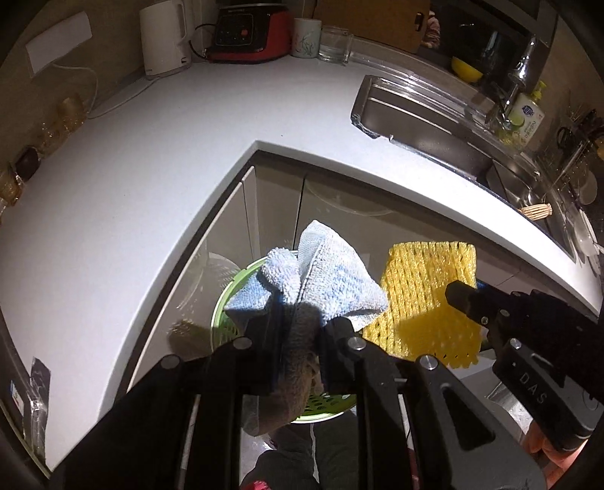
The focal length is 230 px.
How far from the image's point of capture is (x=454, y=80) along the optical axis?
47.8cm

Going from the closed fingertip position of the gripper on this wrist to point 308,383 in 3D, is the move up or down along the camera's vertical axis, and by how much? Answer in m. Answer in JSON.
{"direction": "down", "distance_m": 0.032}

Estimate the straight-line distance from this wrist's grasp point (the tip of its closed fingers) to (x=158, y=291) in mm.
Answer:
139

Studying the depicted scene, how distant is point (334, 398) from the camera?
309 mm

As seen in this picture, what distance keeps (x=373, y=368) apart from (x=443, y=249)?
12.1 cm

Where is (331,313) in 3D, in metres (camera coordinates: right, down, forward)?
(0.015, 0.031, 0.101)

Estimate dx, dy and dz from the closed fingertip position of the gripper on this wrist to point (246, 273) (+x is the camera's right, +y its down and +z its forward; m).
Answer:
(-0.081, 0.010, 0.223)

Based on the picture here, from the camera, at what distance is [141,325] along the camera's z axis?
0.166 metres

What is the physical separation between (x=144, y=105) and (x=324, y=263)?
0.517m

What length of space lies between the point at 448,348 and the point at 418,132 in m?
0.692

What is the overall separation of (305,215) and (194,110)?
10.82 inches

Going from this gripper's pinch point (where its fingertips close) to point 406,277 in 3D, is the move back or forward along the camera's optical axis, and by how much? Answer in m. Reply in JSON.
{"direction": "forward", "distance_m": 0.030}

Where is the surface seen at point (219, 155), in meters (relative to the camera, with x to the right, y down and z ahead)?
(-0.098, -0.111, 0.261)

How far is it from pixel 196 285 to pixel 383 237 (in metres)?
0.298

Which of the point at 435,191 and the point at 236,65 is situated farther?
the point at 236,65

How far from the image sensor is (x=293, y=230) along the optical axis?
1.463 feet

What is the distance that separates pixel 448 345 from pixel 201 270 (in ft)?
0.919

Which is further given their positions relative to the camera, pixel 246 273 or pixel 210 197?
pixel 246 273

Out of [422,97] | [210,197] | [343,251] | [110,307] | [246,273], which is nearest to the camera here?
[343,251]

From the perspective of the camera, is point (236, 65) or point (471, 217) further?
point (236, 65)

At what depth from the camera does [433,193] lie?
0.265 metres

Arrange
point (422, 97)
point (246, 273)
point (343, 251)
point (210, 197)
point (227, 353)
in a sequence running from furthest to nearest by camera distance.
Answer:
point (422, 97), point (246, 273), point (210, 197), point (343, 251), point (227, 353)

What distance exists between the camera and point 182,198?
0.221 metres

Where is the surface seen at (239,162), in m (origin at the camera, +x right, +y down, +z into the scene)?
(-0.071, -0.100, 0.265)

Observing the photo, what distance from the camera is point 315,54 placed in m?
0.537

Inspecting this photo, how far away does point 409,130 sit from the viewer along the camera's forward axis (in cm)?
60.6

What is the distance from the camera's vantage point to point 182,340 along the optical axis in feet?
0.885
